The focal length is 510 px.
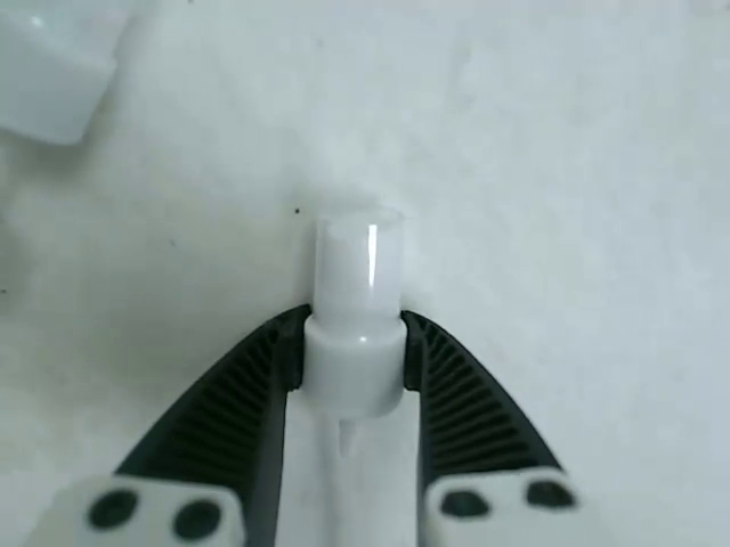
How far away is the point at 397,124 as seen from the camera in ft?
0.410

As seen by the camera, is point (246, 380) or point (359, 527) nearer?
point (246, 380)

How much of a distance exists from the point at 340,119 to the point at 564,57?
54 millimetres

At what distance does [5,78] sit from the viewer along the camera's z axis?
10.5cm

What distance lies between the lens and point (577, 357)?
146 mm

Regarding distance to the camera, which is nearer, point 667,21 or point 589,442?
point 667,21

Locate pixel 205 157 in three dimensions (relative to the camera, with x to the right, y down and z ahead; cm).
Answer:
(-4.1, -2.8, 12.5)

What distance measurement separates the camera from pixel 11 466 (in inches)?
5.71

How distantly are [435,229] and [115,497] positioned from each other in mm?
90

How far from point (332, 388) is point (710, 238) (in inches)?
4.13

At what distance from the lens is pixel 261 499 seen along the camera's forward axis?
8.8 centimetres

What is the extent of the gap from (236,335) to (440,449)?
7.0cm

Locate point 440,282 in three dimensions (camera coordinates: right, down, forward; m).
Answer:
(0.017, 0.002, 0.138)

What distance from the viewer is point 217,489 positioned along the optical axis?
0.082 meters

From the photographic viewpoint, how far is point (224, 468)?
0.086 m

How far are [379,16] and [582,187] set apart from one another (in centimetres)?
6.5

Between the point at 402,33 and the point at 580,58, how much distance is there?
42mm

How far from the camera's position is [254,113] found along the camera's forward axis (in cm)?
12.2

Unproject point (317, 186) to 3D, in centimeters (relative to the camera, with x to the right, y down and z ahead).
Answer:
(-1.5, -2.2, 12.8)

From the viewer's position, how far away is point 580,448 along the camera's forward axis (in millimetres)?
155
